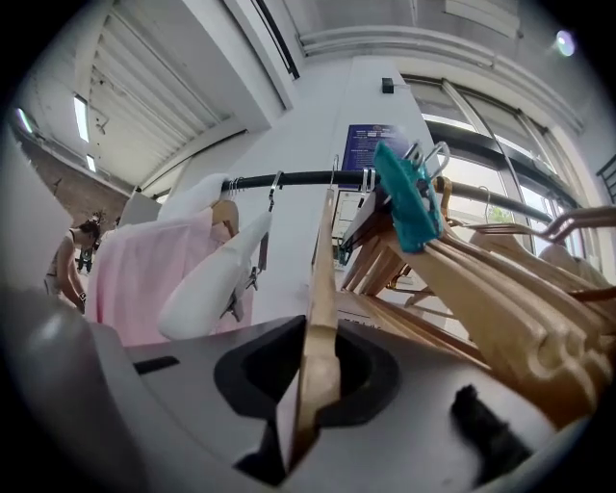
**I need to know which is nearer the camera, the surface at <232, 131> or the rod at <298, 179>. Tell me briefly. (Use "unknown" if it's out of view.)**
It looks like the rod at <298, 179> is nearer.

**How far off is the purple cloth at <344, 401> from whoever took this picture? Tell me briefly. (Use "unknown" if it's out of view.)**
unknown

